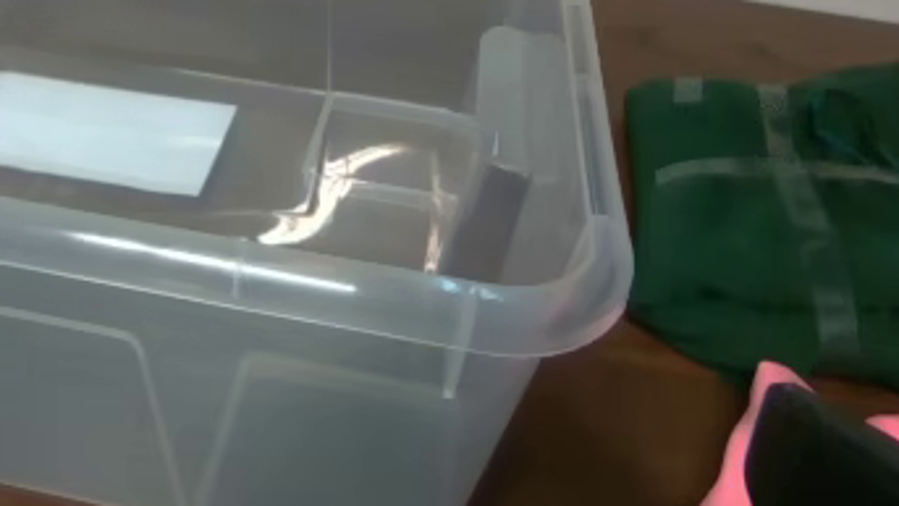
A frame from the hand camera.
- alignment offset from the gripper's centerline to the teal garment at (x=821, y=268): 18 cm to the right; 10 cm down
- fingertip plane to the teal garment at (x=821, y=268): 19 cm
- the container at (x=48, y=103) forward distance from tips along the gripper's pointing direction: 32 cm
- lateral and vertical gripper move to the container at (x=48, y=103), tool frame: 14 cm to the left; 9 cm down
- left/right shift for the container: 14 cm to the left
